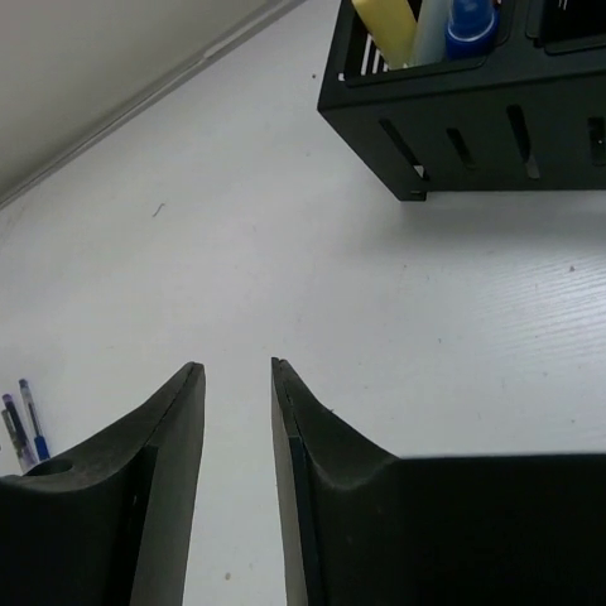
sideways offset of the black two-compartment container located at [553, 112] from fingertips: Right 5.4 inches
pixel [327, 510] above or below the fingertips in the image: Below
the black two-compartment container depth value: 8.6 inches
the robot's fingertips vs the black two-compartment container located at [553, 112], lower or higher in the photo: Lower
